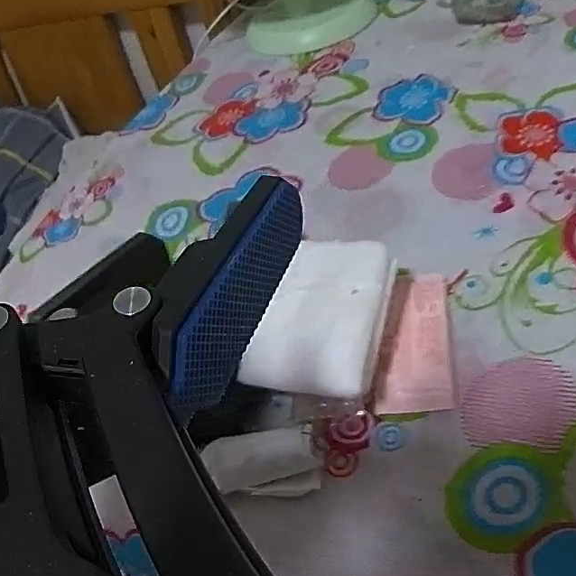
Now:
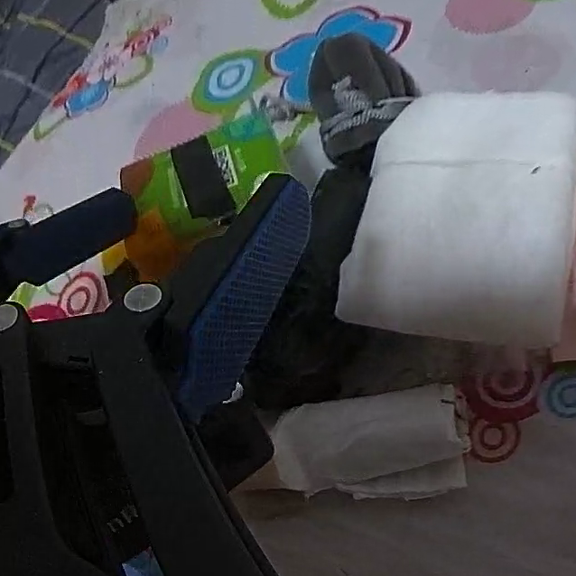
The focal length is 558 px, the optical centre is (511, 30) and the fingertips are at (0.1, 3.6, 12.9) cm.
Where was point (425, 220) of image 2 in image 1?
[288, 321]
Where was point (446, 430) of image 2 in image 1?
[303, 450]
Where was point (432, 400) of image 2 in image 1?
[297, 434]
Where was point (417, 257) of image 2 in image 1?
[282, 344]
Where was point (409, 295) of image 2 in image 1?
[277, 366]
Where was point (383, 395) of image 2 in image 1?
[269, 432]
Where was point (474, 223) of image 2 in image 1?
[315, 324]
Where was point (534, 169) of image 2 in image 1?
[353, 291]
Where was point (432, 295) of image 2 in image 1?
[289, 365]
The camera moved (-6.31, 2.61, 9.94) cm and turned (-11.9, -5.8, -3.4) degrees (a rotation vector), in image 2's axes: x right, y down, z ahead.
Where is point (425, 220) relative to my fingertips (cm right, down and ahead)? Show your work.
Same point in image 1: (288, 321)
Lens distortion: too large to triangulate
Depth ~ 15.9 cm
Right of the camera ~ -2.6 cm
Down from the camera ~ 5.7 cm
From the fingertips = (right, down, depth) - fingertips = (-2.6, 5.7, 15.9) - (0.1, 3.6, 12.9) = (-2.7, 2.1, 3.0) cm
Would the fingertips close on that exact spot? no
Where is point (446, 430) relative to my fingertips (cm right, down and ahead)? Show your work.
Same point in image 1: (303, 450)
Lens distortion: too large to triangulate
Depth ~ 12.8 cm
Right of the camera ~ -1.8 cm
Down from the camera ~ 11.4 cm
From the fingertips = (right, down, depth) - fingertips = (-1.8, 11.4, 12.8) - (0.1, 3.6, 12.9) = (-1.9, 7.8, -0.1) cm
Would the fingertips close on that exact spot? no
